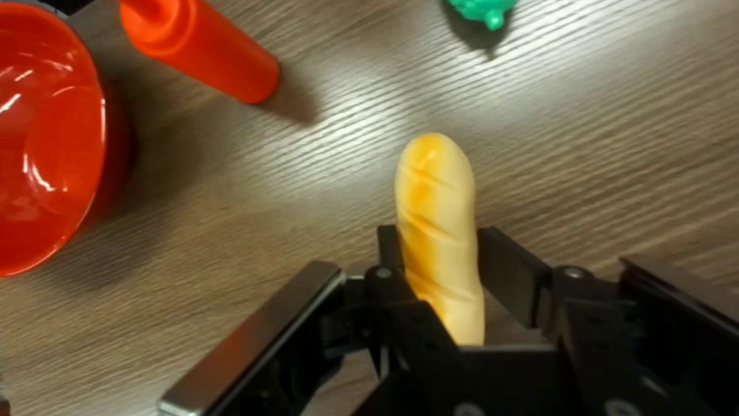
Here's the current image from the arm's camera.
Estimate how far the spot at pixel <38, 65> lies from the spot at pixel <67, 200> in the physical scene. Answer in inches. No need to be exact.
4 inches.
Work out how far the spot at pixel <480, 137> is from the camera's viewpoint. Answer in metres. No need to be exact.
0.23 metres.
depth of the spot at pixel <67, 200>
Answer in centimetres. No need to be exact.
29 centimetres.
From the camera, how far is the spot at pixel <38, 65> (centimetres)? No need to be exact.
28 centimetres.
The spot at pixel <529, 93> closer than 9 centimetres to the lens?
No.
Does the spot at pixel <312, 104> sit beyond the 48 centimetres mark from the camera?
No.
